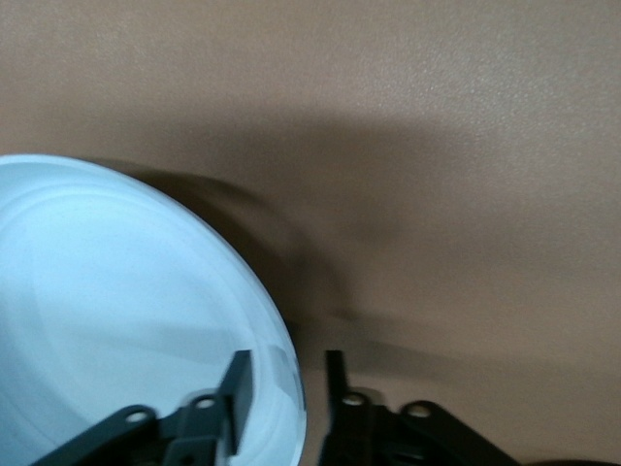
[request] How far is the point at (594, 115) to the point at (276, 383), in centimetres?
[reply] 16 centimetres.
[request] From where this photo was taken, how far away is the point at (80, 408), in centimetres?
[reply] 21 centimetres.
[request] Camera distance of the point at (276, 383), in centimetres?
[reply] 17 centimetres.
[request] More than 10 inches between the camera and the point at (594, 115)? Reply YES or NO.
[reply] NO.
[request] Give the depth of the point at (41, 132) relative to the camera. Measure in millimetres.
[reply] 172 millimetres.
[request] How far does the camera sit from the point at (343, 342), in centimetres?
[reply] 17 centimetres.
